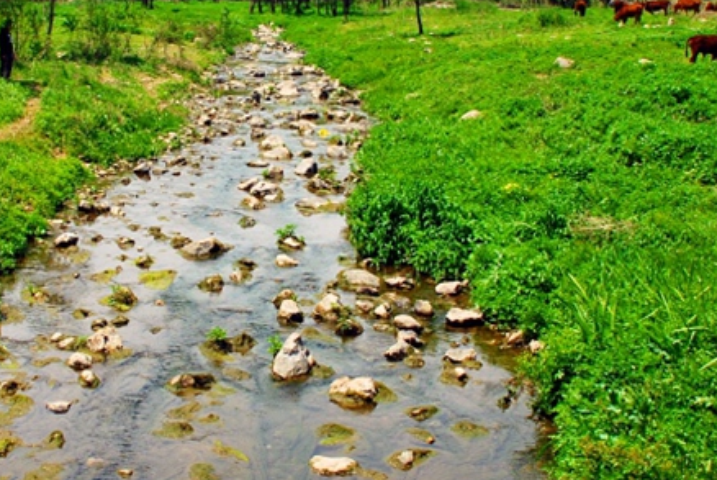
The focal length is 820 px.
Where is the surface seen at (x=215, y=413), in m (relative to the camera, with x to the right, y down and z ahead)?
(-2.14, 2.53, 12.10)

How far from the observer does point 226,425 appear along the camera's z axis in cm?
1181

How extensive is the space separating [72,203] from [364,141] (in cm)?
1049

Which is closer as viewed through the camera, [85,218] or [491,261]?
[491,261]

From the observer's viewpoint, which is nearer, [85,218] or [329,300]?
[329,300]

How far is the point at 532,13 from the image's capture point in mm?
61271

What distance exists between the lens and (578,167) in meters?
19.5

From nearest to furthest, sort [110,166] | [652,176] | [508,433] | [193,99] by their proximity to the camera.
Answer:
[508,433] → [652,176] → [110,166] → [193,99]

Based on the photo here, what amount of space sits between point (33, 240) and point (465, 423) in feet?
37.8

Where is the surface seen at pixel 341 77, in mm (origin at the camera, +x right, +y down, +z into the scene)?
(-1032, -8860, 44264)

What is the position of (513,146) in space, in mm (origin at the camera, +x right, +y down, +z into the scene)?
(4089, -2568, 22611)

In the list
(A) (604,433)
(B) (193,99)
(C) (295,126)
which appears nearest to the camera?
(A) (604,433)

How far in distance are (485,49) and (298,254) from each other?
79.9 ft

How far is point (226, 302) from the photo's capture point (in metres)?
15.8

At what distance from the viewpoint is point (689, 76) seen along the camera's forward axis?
2596 cm

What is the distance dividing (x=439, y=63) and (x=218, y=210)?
19807 mm

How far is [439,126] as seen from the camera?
25596mm

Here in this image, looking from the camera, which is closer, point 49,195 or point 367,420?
point 367,420

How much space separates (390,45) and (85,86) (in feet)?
74.6

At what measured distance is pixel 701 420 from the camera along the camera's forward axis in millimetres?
9699

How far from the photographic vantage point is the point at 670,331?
1137 cm

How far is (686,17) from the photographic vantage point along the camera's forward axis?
48947 millimetres

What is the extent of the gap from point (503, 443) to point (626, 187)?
851 centimetres
